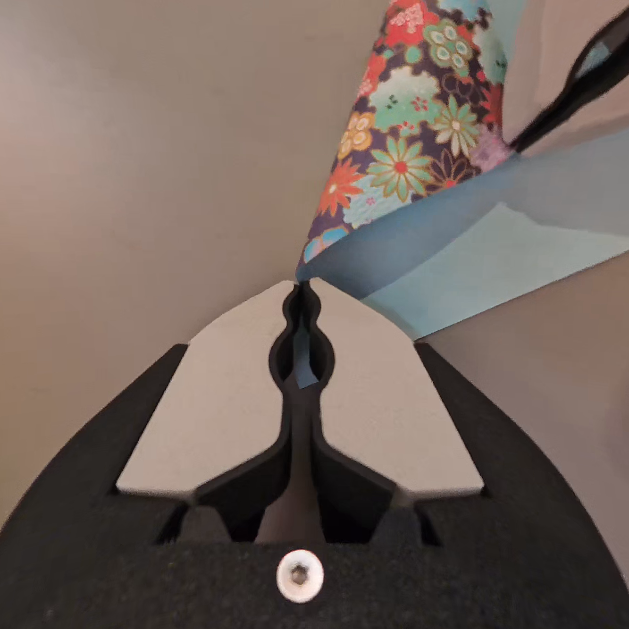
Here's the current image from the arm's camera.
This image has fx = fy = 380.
The spot at [177, 222] or the spot at [242, 440]: which one is nearer the camera?
=> spot at [242, 440]
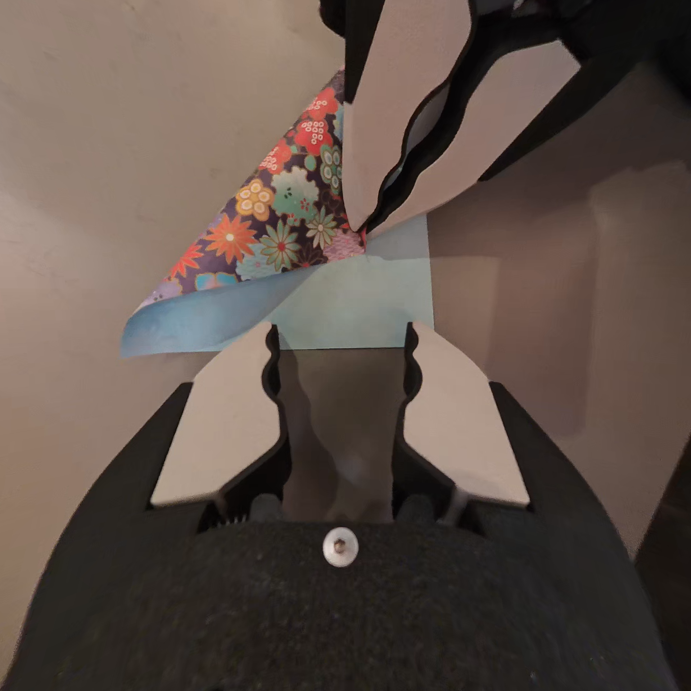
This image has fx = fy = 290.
The spot at [403, 69] or the paper at [347, 299]: which one is nearer the camera?
=> spot at [403, 69]
